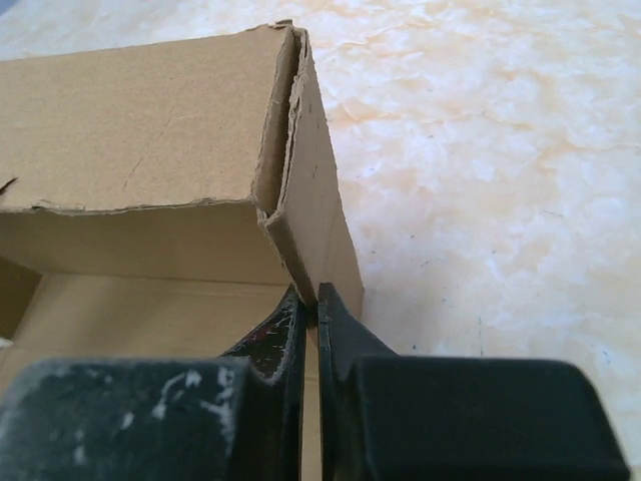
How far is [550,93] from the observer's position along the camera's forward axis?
1.003ft

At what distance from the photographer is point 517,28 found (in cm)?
34.6

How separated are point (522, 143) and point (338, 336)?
0.857 ft

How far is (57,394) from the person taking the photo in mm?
32

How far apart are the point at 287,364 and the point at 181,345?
8.10 inches

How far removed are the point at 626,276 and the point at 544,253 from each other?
0.046 m

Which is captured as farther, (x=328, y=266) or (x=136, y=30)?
(x=136, y=30)

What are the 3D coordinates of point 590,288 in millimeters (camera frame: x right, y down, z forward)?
(162, 27, 233)

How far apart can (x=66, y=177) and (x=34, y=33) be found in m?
0.560

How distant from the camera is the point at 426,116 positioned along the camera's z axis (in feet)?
1.043

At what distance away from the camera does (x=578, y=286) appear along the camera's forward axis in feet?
0.769

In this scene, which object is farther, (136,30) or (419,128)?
(136,30)

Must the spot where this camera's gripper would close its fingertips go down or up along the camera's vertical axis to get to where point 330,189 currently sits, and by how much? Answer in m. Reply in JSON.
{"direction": "up", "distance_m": 0.041}

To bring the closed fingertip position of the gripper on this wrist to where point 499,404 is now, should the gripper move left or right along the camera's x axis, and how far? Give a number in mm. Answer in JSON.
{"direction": "right", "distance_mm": 19}

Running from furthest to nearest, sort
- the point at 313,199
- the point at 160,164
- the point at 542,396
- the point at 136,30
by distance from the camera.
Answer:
the point at 136,30 → the point at 313,199 → the point at 160,164 → the point at 542,396

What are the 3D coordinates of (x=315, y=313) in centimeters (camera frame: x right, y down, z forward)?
(-0.1, 2.3, 13.0)

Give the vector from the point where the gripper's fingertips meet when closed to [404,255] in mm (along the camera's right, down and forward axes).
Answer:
(60, -12, 116)

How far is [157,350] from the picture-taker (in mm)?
259

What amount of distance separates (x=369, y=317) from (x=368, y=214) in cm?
7.6

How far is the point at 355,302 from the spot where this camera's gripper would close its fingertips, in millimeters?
80

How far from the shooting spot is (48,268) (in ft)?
0.946

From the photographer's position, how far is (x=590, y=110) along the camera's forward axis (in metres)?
0.292

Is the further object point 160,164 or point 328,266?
point 328,266

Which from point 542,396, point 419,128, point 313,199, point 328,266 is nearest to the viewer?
point 542,396

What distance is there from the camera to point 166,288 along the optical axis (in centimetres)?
27.7

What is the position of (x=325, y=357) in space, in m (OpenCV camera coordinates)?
(0.001, 0.024, 0.082)
